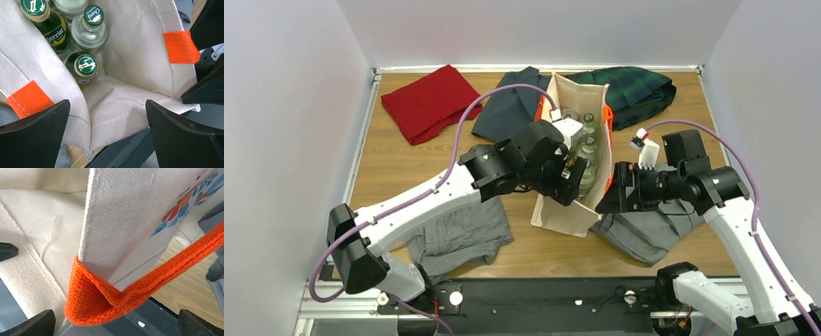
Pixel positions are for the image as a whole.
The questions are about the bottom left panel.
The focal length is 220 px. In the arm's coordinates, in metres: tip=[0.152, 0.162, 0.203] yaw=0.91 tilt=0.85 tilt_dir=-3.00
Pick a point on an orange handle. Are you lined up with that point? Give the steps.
Orange handle: at (95, 300)
Going straight down, the gripper lands at: (210, 262)
Offset right in the picture ≈ 0.021 m (as if seen from straight overhead; perspective puts the point's pixel left of the landing spot)
Offset up in the picture ≈ 0.027 m (as if seen from straight overhead; perspective puts the point's pixel below the landing spot)
Picture right, in the arm's axes = (cos(yaw), sin(yaw)) = (cos(0.91), sin(0.91)) = (0.614, 0.790)
Picture up, in the arm's axes = (-sin(yaw), cos(yaw)) = (-0.790, 0.614)
Move = offset right * picture right + offset up * picture up = 0.021 * (0.614, 0.790) + 0.027 * (-0.790, 0.614) = (-0.008, 0.033) m
Goal = tip + move = (0.152, 0.162) + (-0.008, 0.033) = (0.144, 0.195) m
Length of the move = sqrt((-0.008)^2 + 0.033^2) = 0.034 m
Lined up (within 0.02 m)? 0.034 >= 0.02, so no
